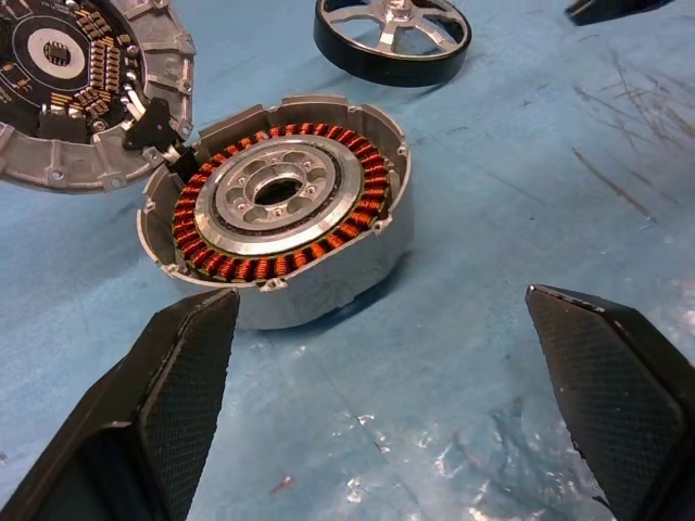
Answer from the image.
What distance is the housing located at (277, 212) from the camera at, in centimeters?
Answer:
14 centimeters
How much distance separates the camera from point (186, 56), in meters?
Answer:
0.17 meters
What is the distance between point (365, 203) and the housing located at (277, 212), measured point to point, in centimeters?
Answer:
3 centimeters
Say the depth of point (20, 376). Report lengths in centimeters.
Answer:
15 centimeters
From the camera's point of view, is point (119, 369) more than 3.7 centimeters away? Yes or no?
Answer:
yes
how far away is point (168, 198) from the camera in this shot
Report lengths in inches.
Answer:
6 inches
